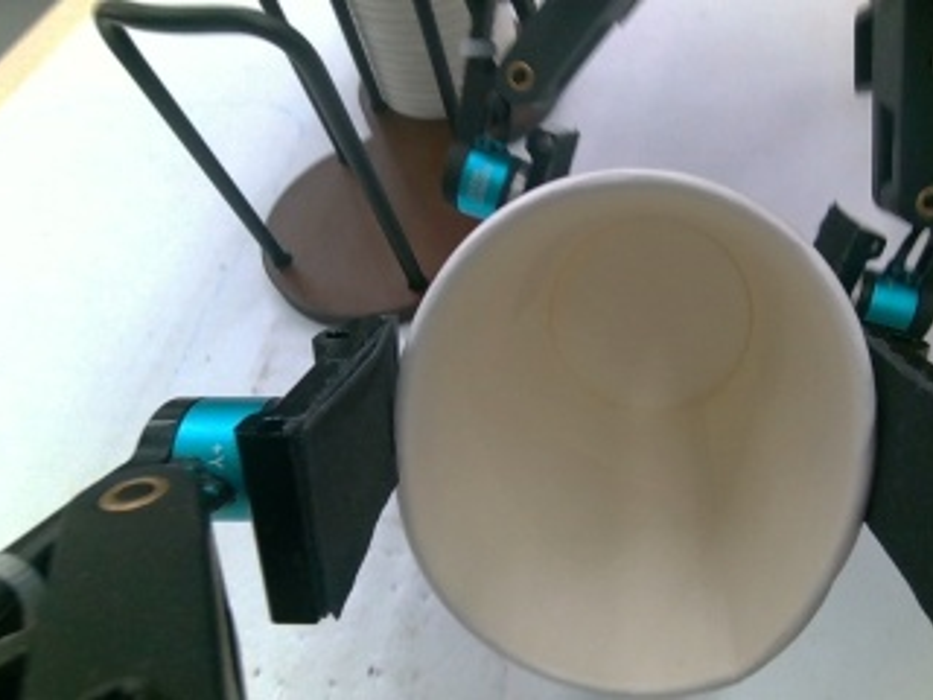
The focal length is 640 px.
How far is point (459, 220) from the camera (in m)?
0.277
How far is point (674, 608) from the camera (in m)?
0.095
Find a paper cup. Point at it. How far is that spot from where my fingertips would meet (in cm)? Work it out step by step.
Where the fingertips would meet: at (608, 391), depth ~ 11.4 cm
Paper cup: at (637, 406), depth ~ 12.2 cm
Forward = object depth - fingertip depth = 12.2 - 11.4 = 0.8 cm
Right of the fingertips ~ 0.6 cm
Down from the fingertips ~ 0.4 cm
Distance = sqrt(forward**2 + right**2 + down**2) = sqrt(0.8**2 + 0.6**2 + 0.4**2) = 1.1 cm
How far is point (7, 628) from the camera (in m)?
0.059
